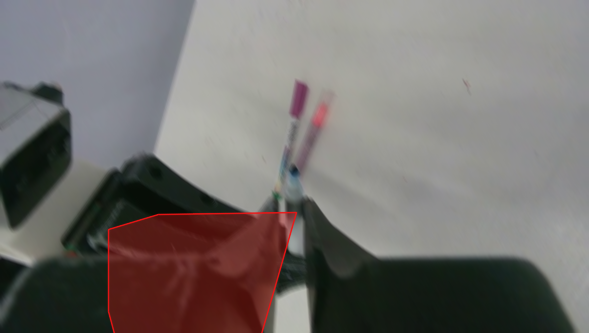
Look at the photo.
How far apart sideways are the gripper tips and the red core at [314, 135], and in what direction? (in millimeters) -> right: 22
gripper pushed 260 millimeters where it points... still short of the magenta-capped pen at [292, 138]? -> No
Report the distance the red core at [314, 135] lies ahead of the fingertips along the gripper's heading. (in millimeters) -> 158
